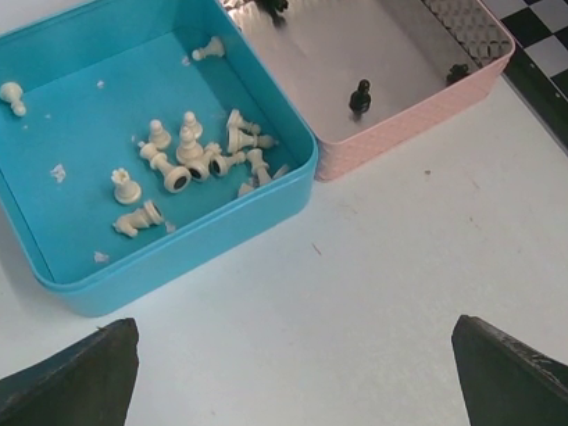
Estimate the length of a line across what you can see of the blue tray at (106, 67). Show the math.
Real span: about 19.5 cm
Edge pixels: (79, 7), (201, 263)
Span in pixels = sqrt((201 - 79)^2 + (263 - 7)^2) = 284 px
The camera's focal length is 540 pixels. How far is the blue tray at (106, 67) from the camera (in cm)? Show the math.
Distance = focal length * real span / span in pixels = 540 * 19.5 / 284 = 37.1 cm
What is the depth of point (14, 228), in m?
0.304
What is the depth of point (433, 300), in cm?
36.8
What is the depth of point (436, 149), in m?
0.410
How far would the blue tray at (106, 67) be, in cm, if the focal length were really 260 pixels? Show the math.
Distance = focal length * real span / span in pixels = 260 * 19.5 / 284 = 17.9 cm
